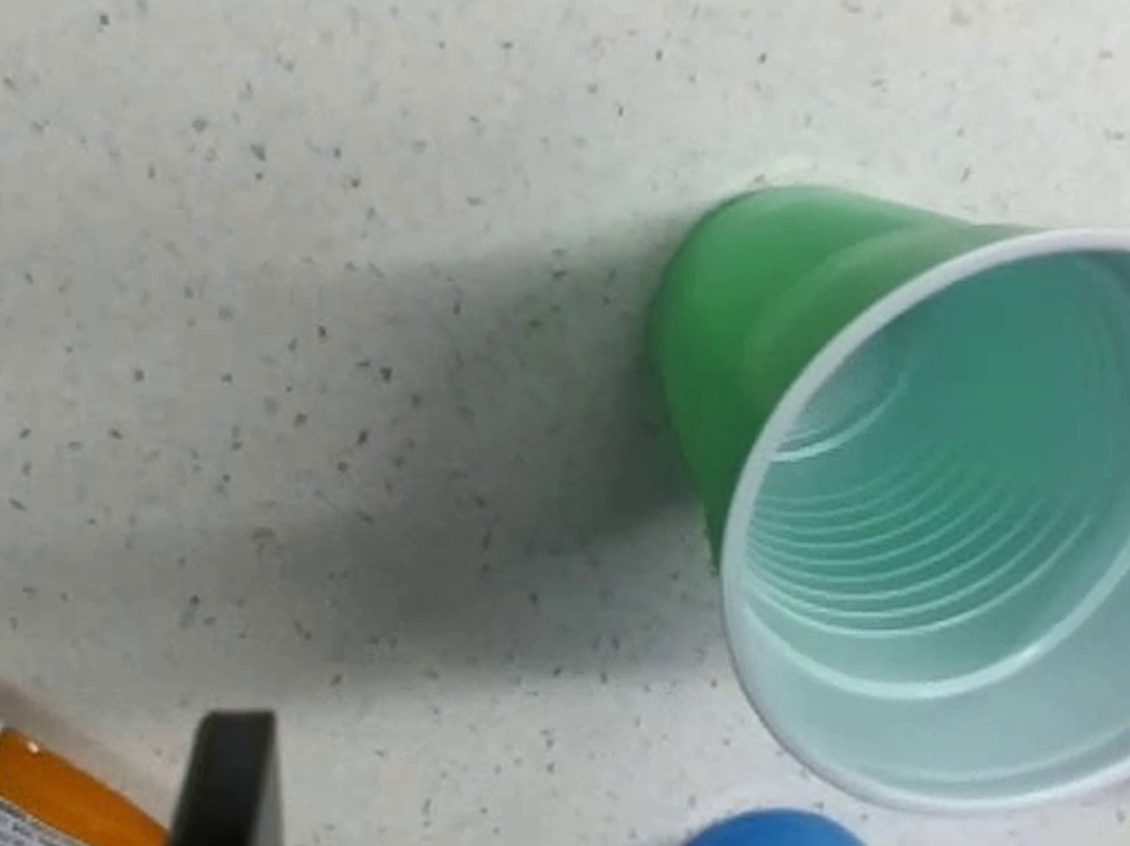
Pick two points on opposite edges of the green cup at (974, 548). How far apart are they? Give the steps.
Actual size ≈ 8.8 cm
Opposite edges: (936, 809), (1021, 228)
Size in the image = √((1021 − 936)² + (809 − 228)²) = 587 px
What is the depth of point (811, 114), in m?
0.326
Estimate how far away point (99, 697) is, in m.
0.362
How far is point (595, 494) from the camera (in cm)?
35.4
